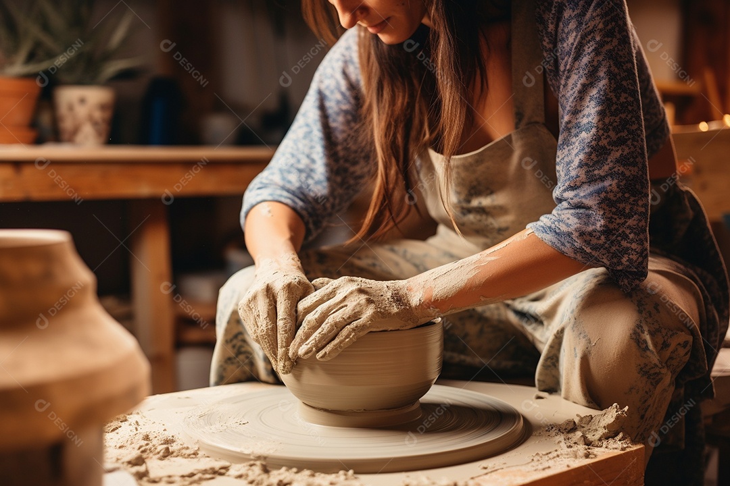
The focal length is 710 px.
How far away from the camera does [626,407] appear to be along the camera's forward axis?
1160 millimetres

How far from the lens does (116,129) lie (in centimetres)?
297

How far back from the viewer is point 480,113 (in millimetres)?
1525

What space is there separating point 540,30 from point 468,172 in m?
0.32

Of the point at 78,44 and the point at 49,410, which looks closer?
the point at 49,410

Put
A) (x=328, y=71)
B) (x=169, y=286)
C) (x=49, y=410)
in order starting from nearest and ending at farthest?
(x=49, y=410) < (x=328, y=71) < (x=169, y=286)

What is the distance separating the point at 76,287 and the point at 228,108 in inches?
107

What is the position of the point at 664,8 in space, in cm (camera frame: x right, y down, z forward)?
(184, -144, 432)

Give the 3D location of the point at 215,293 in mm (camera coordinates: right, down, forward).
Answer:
(-634, 217, 3002)

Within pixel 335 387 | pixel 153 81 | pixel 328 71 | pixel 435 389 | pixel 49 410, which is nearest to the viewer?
pixel 49 410

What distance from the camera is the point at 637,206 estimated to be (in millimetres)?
1218

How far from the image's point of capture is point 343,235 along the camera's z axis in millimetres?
3350

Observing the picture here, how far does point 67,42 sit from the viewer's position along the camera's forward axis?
258cm

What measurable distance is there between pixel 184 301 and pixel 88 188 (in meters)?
0.80

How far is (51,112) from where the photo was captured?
102 inches

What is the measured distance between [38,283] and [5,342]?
0.21 feet

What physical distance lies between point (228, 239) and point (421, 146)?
2.11m

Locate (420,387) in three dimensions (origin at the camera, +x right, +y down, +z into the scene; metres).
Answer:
(0.09, 0.25, 1.20)

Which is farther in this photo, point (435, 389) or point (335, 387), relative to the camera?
point (435, 389)

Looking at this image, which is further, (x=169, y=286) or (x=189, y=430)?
(x=169, y=286)

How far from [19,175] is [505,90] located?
5.06ft

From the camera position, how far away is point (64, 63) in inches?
102

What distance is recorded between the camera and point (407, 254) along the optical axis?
5.59ft
